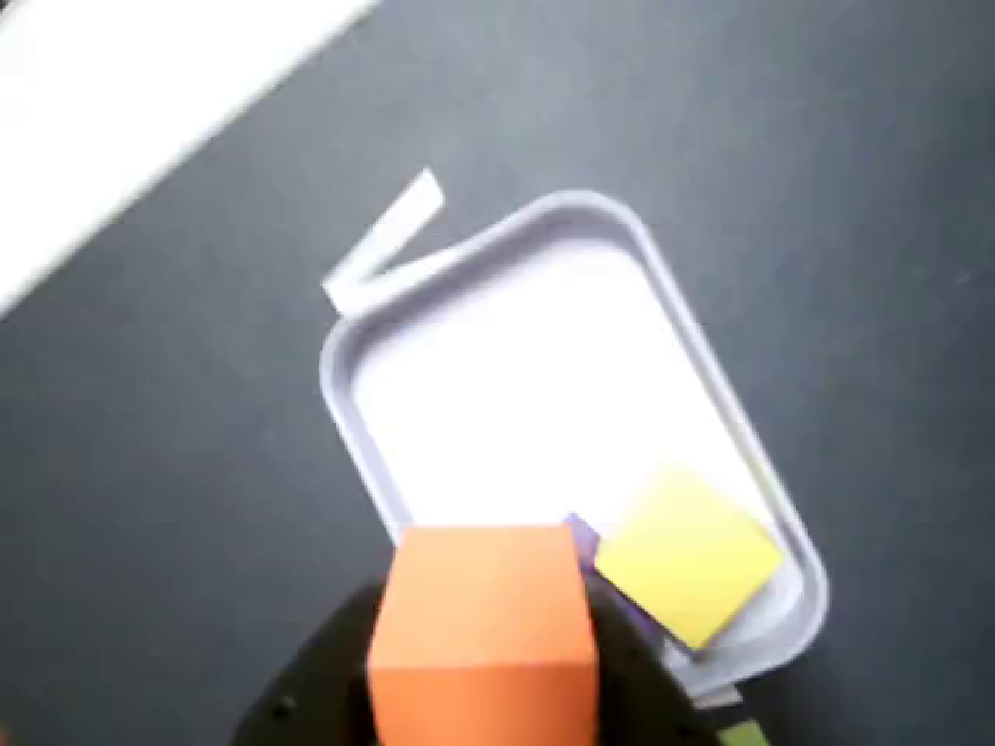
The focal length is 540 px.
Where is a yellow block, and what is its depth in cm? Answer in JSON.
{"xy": [687, 557], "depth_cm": 17.2}
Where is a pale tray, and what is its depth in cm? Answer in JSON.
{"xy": [350, 373], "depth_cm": 23.5}
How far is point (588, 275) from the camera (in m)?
0.216
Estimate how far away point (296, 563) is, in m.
0.245
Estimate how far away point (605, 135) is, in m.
0.212
